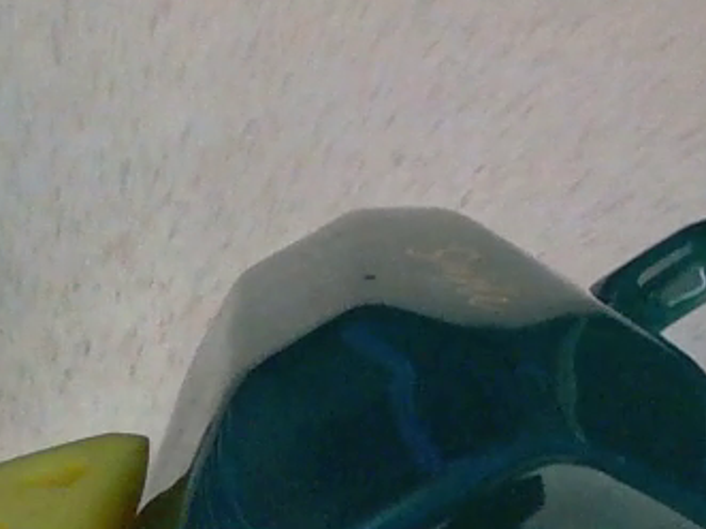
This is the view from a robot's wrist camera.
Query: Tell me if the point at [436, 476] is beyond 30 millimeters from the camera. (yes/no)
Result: yes
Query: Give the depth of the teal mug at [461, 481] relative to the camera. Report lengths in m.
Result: 0.065 meters
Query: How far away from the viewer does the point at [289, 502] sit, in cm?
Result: 6.9 centimeters
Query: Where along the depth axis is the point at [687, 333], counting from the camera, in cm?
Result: 40.2 centimeters
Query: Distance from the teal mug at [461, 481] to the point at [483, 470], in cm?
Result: 0.2 centimeters
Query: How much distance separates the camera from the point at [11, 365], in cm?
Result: 33.3 centimeters
